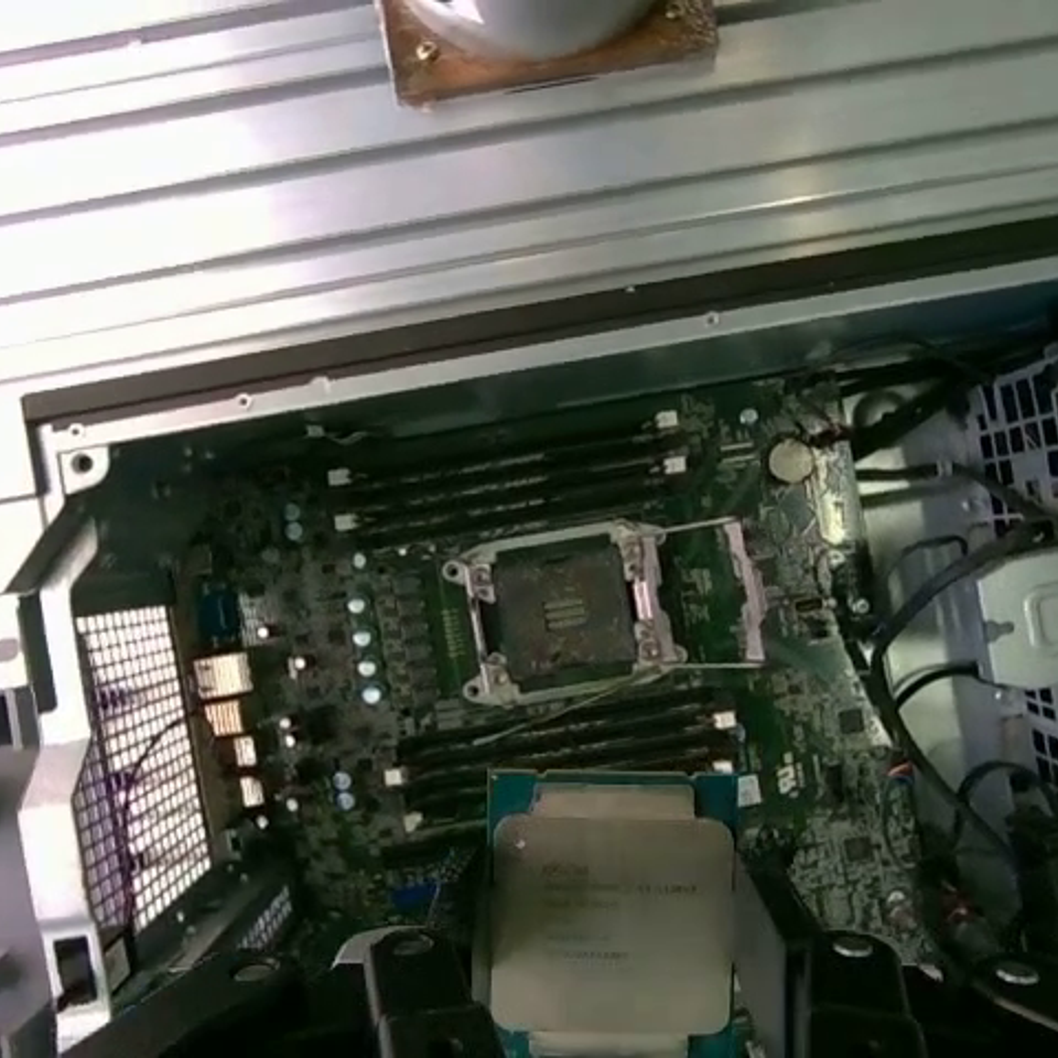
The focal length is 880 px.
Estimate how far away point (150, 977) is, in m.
0.28
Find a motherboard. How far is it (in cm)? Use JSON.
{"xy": [605, 585], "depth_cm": 39.9}
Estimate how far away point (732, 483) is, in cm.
40.3
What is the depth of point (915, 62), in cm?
42.6
